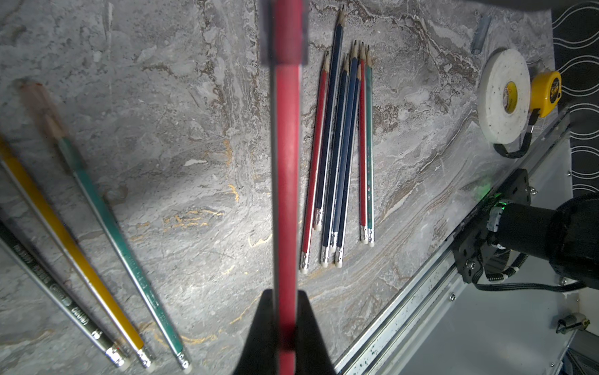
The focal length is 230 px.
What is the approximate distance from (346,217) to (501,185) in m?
0.308

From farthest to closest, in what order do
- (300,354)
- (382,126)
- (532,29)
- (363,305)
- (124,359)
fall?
(532,29) > (363,305) > (382,126) > (124,359) > (300,354)

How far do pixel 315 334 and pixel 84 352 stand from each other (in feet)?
0.572

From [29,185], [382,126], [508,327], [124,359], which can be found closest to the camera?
[29,185]

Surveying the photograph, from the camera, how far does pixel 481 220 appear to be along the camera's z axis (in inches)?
13.30

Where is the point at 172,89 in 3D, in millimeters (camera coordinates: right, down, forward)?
(-86, -62, 147)

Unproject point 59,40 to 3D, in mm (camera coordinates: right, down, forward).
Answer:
(-136, -77, 117)

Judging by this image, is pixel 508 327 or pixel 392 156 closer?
pixel 392 156

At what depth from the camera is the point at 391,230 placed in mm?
268

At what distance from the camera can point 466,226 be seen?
337 mm

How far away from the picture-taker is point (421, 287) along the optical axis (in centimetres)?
30.8

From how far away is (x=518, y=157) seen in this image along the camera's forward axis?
0.374 metres

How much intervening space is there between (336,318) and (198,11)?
0.281 m

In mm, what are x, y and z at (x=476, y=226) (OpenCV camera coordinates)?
(245, 50, 333)

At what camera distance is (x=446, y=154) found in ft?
0.973

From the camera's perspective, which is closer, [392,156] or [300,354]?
[300,354]

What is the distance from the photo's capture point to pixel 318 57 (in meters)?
0.195

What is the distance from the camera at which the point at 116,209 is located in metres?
0.141

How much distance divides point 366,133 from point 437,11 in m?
0.165

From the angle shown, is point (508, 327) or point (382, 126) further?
point (508, 327)

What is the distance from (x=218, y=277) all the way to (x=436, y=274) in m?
0.286

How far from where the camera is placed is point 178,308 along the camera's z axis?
16.8cm

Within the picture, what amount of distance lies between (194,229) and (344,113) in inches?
6.15
